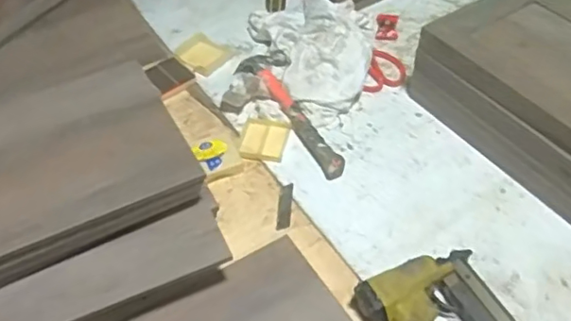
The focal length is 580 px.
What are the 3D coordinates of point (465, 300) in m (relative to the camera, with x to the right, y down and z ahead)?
(0.201, 0.157, 0.645)

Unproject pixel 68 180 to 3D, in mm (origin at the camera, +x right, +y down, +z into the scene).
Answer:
(-239, 22, 636)

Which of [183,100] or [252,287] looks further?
[183,100]

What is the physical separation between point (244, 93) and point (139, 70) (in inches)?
6.22

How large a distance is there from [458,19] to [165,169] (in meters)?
0.472

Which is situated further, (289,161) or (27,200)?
(289,161)

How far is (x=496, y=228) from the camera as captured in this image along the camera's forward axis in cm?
71.4

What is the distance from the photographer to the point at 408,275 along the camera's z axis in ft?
2.063

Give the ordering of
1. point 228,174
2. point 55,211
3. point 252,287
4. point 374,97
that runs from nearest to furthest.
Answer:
point 55,211, point 252,287, point 228,174, point 374,97

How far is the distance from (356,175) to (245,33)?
38.3 centimetres

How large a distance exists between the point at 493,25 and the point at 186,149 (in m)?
0.467

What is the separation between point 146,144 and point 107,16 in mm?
457

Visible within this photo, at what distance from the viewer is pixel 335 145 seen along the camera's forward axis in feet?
2.714

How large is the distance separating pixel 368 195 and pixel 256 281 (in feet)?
0.624

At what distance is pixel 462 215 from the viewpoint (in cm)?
72.7

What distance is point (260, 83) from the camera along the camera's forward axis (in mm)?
867

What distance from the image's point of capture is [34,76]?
3.000 ft

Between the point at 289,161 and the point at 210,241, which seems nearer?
the point at 210,241

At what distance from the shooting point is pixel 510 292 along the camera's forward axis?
2.178ft

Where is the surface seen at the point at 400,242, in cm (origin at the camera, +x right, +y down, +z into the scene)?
(14.1, 10.0, 70.8)

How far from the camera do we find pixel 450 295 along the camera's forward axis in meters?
0.652

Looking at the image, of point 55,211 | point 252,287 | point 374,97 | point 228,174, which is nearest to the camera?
point 55,211

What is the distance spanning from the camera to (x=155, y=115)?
2.379 ft
